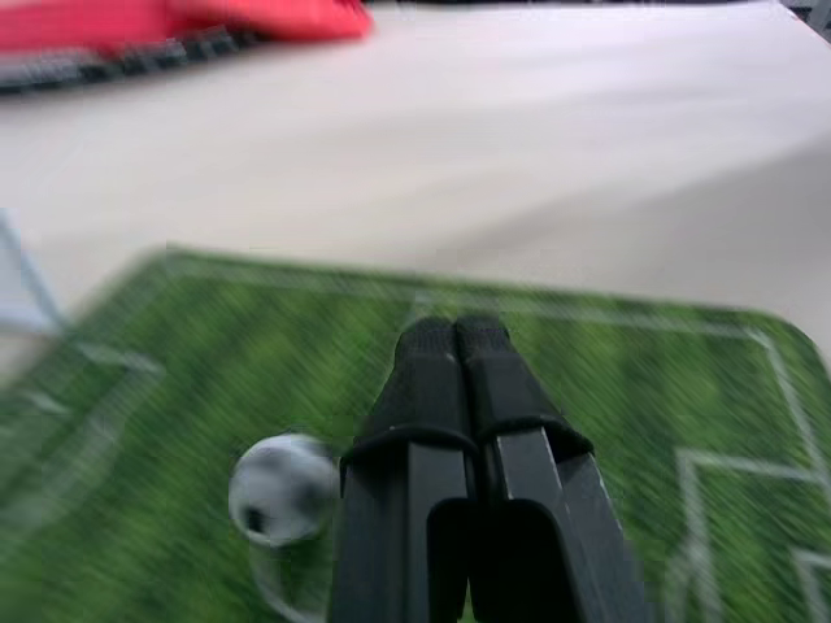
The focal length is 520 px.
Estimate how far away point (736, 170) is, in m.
0.252
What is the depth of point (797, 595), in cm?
9.6
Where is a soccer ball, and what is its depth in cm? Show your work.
Location: (283, 480)
Edge pixels: (265, 438), (299, 539)
Size in the image = sqrt((299 - 265)^2 + (539 - 438)^2) = 107 px
True size: about 2.3 cm
Depth = focal length * true size / size in the image = 520 * 2.3 / 107 = 11.2 cm
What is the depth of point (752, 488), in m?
0.113
